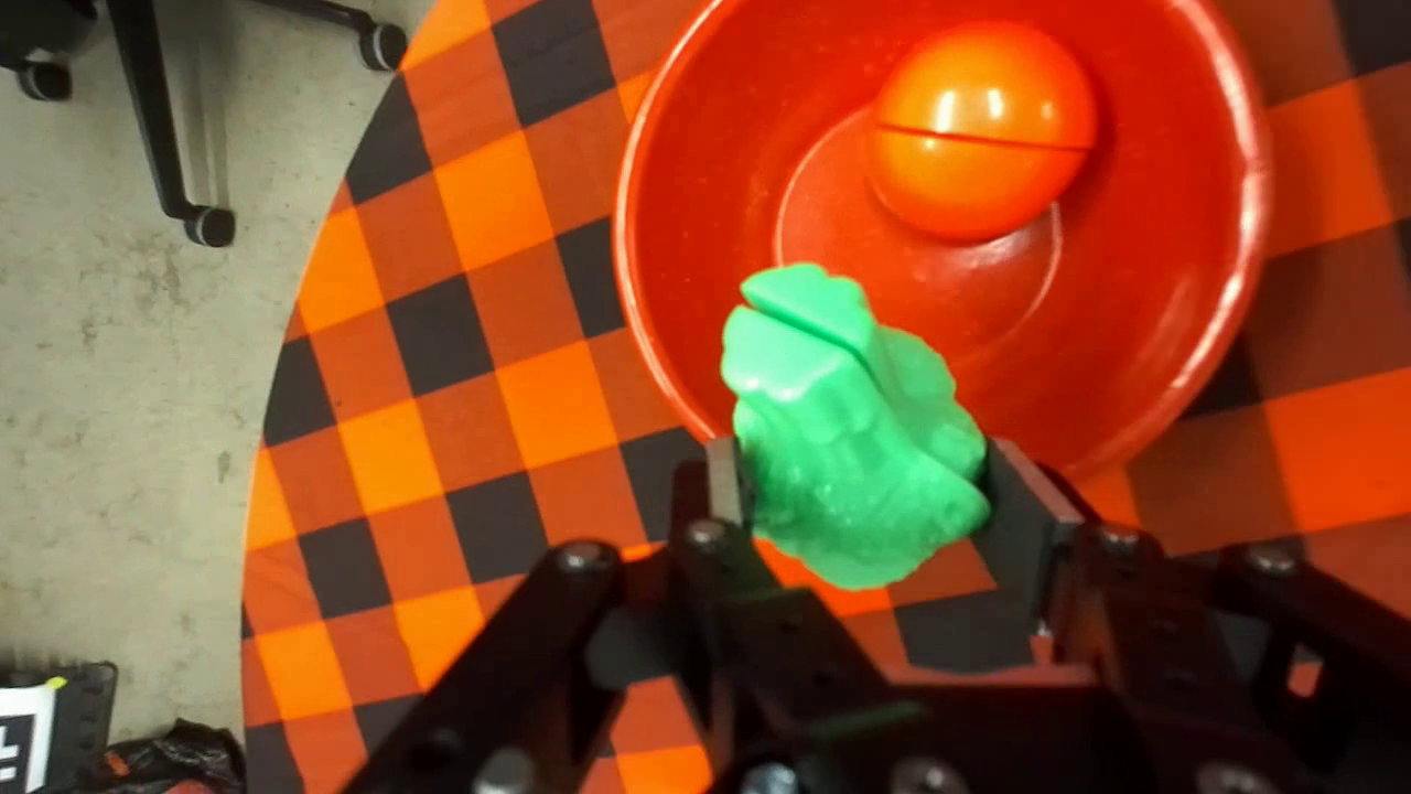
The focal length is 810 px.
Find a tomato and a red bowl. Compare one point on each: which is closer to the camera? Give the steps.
Tomato: at (982, 131), depth ≈ 21.0 cm
Red bowl: at (689, 222), depth ≈ 25.1 cm
Depths: 21.0 < 25.1
Closer: tomato
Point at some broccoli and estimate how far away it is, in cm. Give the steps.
Location: (861, 440)
Edge pixels: (828, 273), (887, 584)
Apparent size = √((887 - 828)² + (584 - 273)²) = 317 px
Physical size ≈ 5.9 cm
Distance from the camera = focal length · physical size / apparent size = 810 · 5.9 / 317 = 15.1 cm
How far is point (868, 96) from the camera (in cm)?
25.6
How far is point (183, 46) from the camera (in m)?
1.194
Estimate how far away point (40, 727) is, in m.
1.380
